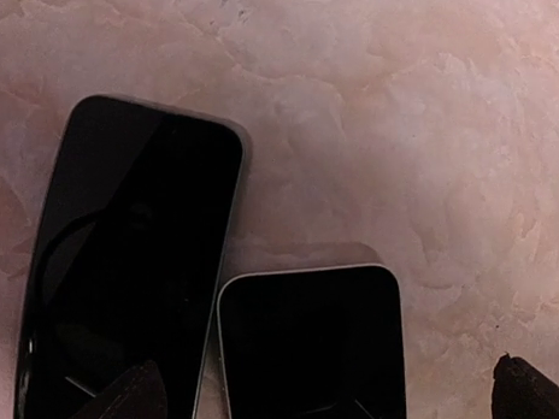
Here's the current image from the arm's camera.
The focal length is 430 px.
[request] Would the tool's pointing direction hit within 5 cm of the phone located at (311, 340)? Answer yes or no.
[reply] Yes.
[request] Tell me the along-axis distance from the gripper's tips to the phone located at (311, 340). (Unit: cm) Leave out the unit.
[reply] 5
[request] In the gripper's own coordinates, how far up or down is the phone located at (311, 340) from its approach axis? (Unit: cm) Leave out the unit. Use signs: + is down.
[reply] 4
